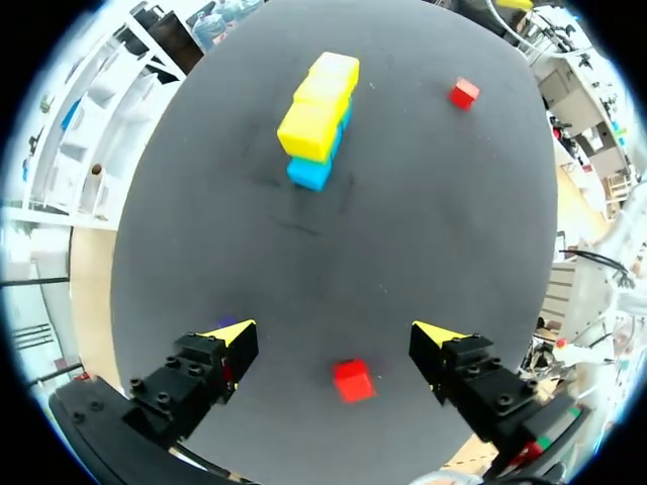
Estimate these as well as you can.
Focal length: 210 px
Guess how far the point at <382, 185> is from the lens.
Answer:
Close to 20.5 centimeters.
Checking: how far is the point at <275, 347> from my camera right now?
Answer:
Maybe 20.4 centimeters.
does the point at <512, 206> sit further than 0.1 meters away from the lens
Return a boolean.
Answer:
true
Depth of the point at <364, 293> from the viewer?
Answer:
20.2 centimeters, roughly.
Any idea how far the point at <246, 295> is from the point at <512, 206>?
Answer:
33.8 centimeters or so.
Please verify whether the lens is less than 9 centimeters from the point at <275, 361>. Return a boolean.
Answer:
false
